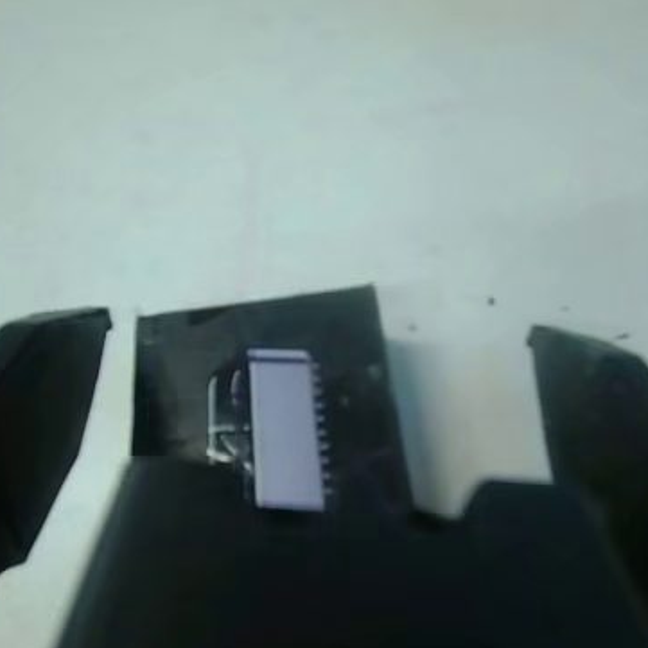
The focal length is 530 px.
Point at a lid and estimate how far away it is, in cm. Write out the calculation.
Position in the image: (324, 359)
Opposite edges: (136, 428), (392, 394)
Span in the image = √((392 - 136)² + (428 - 394)²) = 258 px
Physical span ≈ 5.4 cm
Distance from the camera = focal length × physical span / span in the image = 530 × 5.4 / 258 = 11.1 cm
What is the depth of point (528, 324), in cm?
13.1
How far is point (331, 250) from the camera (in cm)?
14.6
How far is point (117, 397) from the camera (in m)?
0.138
